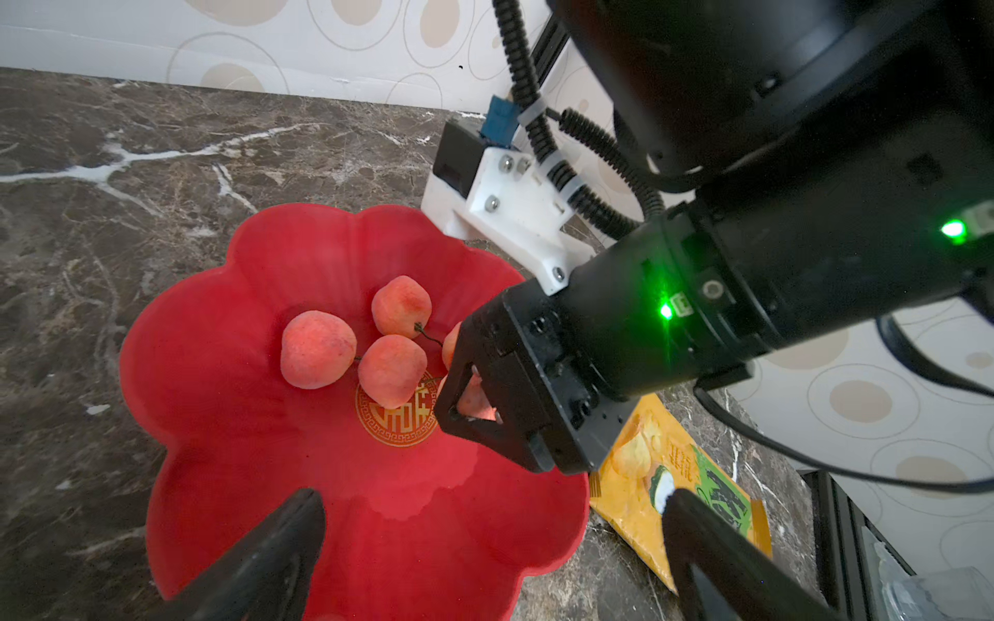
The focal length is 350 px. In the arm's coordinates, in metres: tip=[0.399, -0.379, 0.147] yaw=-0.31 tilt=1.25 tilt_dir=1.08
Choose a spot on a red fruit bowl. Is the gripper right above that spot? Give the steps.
Red fruit bowl: at (443, 522)
Spot straight below the gripper: (382, 566)
Gap right in the image ≈ 0.035 m
Gap up in the image ≈ 0.024 m
Image right, in the arm's axes = (cos(yaw), sin(yaw)) = (cos(-0.31), sin(-0.31)) = (0.952, -0.305)
Image up, in the arm's axes = (-sin(yaw), cos(yaw)) = (0.305, 0.952)
Move = gap right × image right + gap up × image up = 0.035 × (0.952, -0.305) + 0.024 × (0.305, 0.952) = (0.041, 0.012) m
New position = tip + move = (0.399, -0.379) + (0.041, 0.012) = (0.440, -0.367) m
Length of the move = √(0.041² + 0.012²) = 0.043 m
Lined up (within 0.02 m)? 0.043 ≥ 0.02, so no
